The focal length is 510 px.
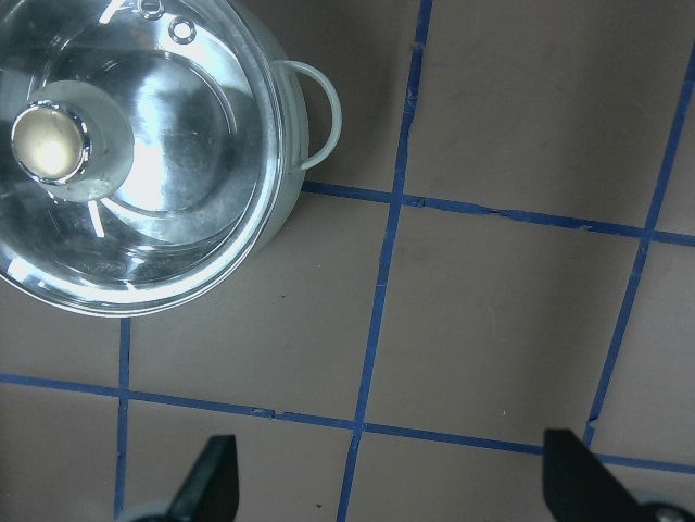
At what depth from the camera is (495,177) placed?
45.7cm

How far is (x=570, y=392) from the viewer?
0.506 m

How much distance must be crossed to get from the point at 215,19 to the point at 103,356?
35.6 cm

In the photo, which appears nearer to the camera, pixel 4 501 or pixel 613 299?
pixel 613 299

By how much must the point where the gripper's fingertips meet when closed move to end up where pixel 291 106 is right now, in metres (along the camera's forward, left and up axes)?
(0.172, 0.050, 0.160)

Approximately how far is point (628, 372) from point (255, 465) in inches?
15.43

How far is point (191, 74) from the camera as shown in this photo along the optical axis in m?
0.389

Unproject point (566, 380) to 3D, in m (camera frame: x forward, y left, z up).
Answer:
(0.503, -0.216, -0.118)

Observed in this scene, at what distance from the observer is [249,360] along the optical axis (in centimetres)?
50.6

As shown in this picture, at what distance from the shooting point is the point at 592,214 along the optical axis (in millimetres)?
463

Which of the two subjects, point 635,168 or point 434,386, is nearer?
point 635,168

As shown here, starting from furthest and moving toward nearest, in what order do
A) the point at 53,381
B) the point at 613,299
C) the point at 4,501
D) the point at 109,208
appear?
1. the point at 4,501
2. the point at 53,381
3. the point at 613,299
4. the point at 109,208

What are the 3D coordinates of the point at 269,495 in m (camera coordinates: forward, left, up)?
(0.543, 0.086, -0.252)

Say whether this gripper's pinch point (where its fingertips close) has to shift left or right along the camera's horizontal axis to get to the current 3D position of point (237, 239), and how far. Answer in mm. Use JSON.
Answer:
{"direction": "left", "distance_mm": 88}

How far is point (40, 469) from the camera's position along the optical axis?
0.544 meters

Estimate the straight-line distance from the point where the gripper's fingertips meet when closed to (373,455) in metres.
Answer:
0.396

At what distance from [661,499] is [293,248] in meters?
0.470

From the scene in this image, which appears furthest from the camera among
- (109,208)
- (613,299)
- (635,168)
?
(613,299)

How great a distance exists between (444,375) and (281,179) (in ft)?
0.915

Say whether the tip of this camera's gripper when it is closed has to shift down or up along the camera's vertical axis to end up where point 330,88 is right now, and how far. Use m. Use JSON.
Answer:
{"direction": "up", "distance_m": 0.169}

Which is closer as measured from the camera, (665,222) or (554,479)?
(554,479)

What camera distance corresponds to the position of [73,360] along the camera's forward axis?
1.677ft

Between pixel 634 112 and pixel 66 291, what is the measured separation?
47.9cm

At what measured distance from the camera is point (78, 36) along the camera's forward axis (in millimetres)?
372

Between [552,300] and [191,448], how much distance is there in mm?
397

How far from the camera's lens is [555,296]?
0.483m

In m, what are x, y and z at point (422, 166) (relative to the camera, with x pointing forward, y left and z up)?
(0.456, -0.066, 0.085)
